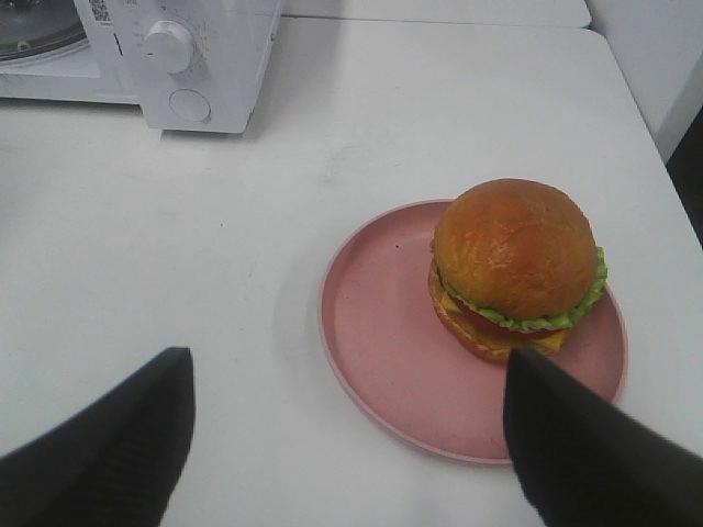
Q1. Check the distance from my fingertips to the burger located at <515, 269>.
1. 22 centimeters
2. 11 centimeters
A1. 1. 22 centimeters

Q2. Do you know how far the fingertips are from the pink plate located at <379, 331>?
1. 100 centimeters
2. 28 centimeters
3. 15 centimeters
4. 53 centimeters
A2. 2. 28 centimeters

